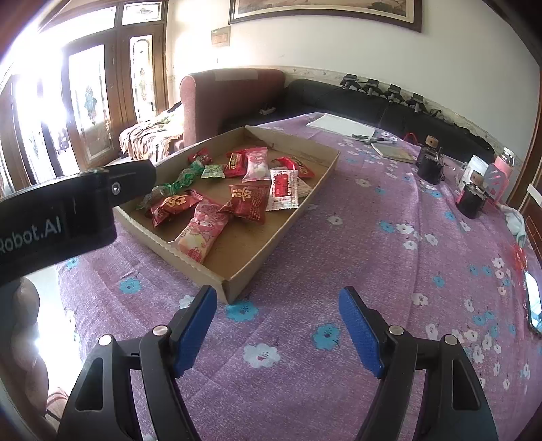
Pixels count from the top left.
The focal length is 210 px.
> By how much does the camera's distance to the point at x=162, y=150 exceed its distance to the point at x=147, y=251? Report lengths in m.
1.297
> How far from the camera would you say the point at x=355, y=184 is? Report lengths in m.
0.318
> How far is the point at x=162, y=150 to the point at x=147, y=251? Report lengths in m.
1.701
> is the point at x=419, y=110 closer than 0.5 m to the camera
No.
> distance the point at x=419, y=110 and the point at x=297, y=133
Report lengths in m.
1.300
